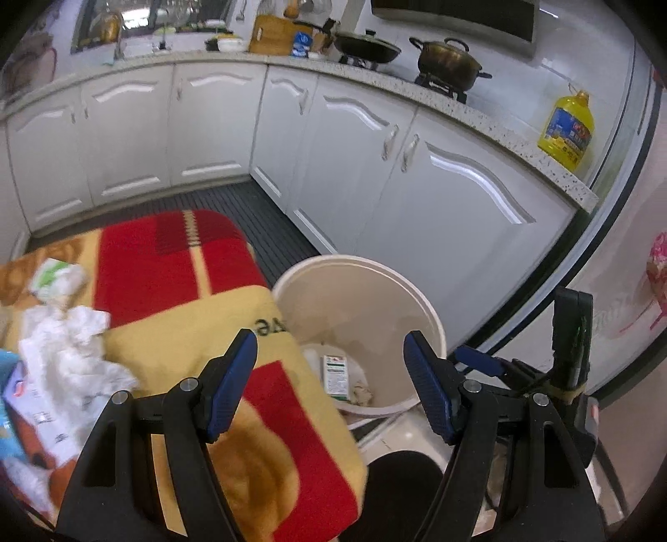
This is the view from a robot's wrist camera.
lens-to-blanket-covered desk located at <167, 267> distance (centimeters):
23.8
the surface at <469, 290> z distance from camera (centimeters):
57.2
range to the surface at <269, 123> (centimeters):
107.5
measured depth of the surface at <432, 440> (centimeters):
63.4
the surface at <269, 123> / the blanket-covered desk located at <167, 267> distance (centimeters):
111.2
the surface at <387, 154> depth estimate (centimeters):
64.8
